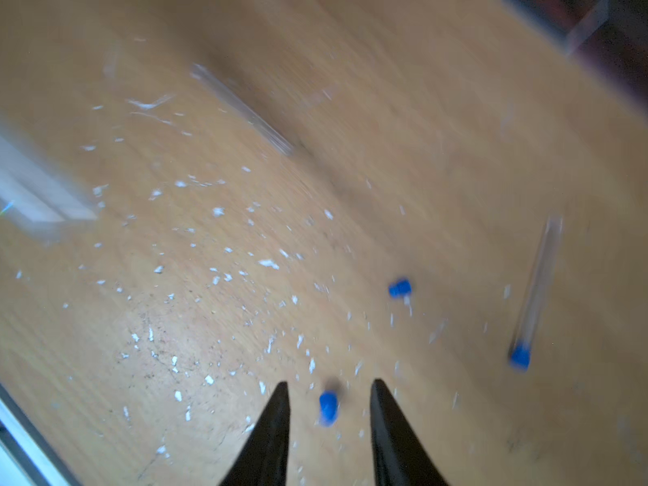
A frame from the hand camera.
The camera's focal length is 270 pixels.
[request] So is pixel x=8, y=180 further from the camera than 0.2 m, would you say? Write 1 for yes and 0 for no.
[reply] 1
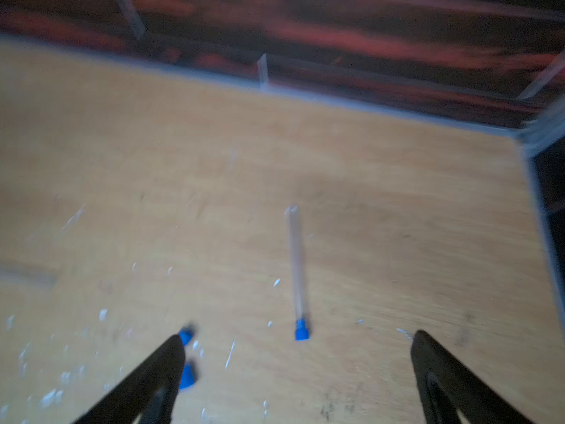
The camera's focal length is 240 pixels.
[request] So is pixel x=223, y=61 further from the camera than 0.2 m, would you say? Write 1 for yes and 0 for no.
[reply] 1
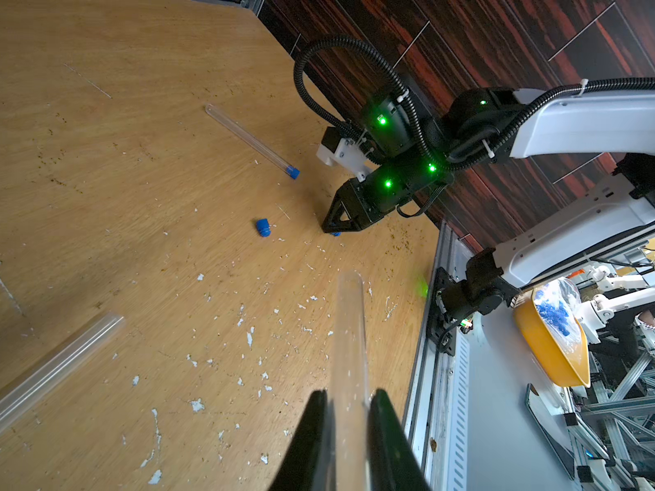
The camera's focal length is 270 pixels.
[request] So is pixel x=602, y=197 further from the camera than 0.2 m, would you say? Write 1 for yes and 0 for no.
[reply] 1
